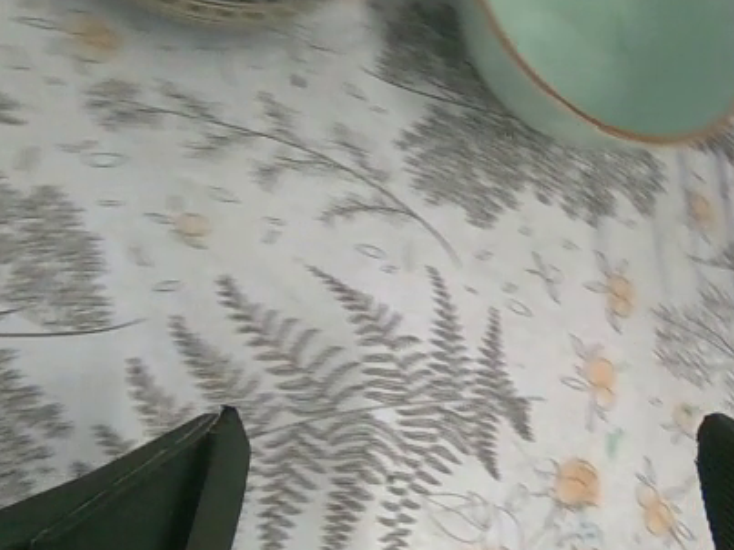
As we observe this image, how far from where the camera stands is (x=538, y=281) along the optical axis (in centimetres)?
29.2

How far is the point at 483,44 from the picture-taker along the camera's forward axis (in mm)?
249

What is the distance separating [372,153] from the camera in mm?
284

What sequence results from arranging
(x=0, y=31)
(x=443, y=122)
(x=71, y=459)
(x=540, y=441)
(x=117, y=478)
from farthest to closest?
(x=443, y=122) > (x=540, y=441) > (x=0, y=31) > (x=71, y=459) > (x=117, y=478)

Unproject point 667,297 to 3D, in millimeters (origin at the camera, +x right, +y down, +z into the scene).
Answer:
(124, 9, 310)

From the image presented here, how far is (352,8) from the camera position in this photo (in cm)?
29.7

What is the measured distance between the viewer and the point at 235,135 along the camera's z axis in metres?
0.27

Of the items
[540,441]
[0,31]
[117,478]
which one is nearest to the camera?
[117,478]

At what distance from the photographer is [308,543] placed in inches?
9.58

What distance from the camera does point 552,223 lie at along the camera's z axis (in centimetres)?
30.1

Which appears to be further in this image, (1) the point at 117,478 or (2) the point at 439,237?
(2) the point at 439,237

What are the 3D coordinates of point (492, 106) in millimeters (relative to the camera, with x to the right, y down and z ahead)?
(50, -65, 306)

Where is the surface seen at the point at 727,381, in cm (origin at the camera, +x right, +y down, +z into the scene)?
(15.2, 4.4, 30.9)

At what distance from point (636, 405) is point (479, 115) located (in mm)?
128

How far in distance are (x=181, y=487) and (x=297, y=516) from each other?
13.3cm

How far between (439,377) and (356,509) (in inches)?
2.08

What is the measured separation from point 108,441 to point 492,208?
0.505 ft

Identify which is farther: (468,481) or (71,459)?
(468,481)

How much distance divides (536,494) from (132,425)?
0.14 meters

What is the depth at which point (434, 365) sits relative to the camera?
27.1 cm

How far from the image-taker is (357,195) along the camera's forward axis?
0.28m

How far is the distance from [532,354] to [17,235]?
171 mm

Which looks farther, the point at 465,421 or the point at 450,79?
the point at 450,79
